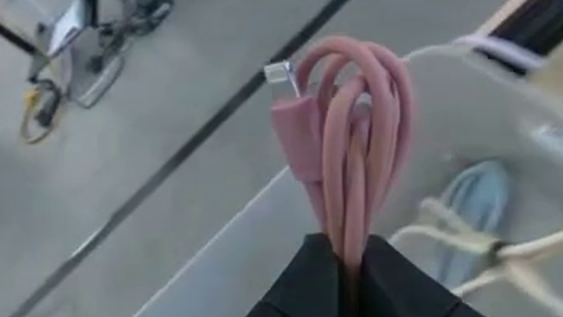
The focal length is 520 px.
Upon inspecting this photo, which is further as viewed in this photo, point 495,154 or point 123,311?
point 123,311

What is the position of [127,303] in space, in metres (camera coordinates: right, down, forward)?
(-0.535, 0.504, 1.803)

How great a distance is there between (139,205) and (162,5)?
121.0cm

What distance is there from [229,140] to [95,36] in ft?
5.36

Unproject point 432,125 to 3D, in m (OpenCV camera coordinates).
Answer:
(0.064, -0.014, 0.219)

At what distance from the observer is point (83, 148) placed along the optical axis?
2.56 meters

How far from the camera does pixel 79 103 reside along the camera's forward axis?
2.83m

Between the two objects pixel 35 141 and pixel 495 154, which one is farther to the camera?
pixel 35 141

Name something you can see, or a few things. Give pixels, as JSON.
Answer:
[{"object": "coiled pink cable", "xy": [347, 143]}]

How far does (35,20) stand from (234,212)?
2.39m

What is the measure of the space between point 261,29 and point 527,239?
1.99 meters

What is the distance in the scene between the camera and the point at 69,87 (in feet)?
9.82

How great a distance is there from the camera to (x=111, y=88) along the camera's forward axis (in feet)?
8.85

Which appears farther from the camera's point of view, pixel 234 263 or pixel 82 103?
pixel 82 103

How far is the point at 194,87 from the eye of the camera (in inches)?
87.39

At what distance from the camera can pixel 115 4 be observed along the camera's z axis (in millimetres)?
3099

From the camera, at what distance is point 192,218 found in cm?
181.0

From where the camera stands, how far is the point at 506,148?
0.713 feet
